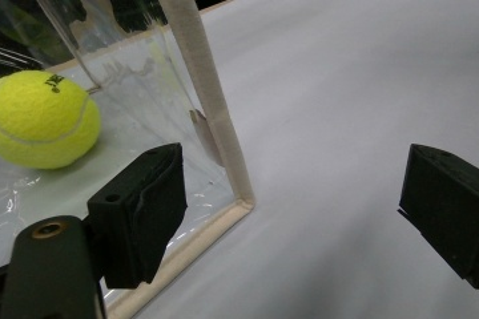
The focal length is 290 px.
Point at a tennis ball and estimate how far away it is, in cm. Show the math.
Pixel: (45, 114)
Edges: (45, 72), (45, 168)
Size in pixels = 168 - 72 = 96 px
Real size ~ 6.3 cm
Distance = focal length * real size / size in pixels = 290 * 6.3 / 96 = 19.0 cm
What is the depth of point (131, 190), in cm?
7.1
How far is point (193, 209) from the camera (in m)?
0.17
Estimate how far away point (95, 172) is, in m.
0.21
